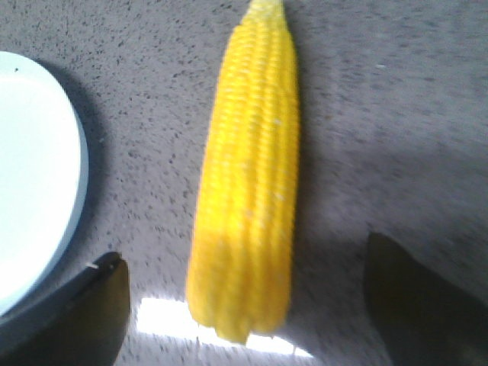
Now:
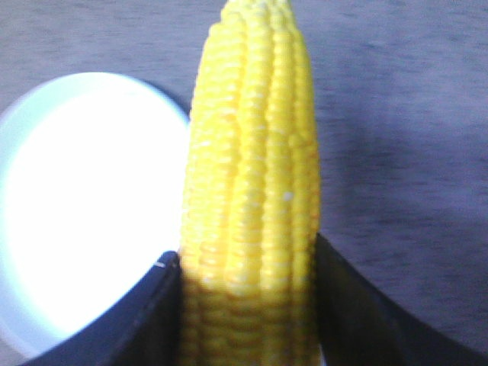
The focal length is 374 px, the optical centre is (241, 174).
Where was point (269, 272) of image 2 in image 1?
moved
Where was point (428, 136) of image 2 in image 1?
hidden
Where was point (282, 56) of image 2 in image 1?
moved
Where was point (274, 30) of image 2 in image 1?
moved
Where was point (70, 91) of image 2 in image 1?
out of view
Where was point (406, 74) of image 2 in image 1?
hidden
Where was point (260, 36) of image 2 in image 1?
moved
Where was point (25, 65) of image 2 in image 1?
out of view
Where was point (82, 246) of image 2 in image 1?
out of view
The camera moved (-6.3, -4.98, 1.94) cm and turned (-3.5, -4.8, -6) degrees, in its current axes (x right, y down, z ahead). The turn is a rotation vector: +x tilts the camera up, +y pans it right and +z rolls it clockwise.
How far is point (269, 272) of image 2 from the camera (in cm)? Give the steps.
In image 1: it moved, so can't triangulate
Depth by eye: about 9.7 cm
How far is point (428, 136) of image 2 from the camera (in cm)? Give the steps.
In image 1: hidden, so can't triangulate
Depth by eye: about 20.5 cm
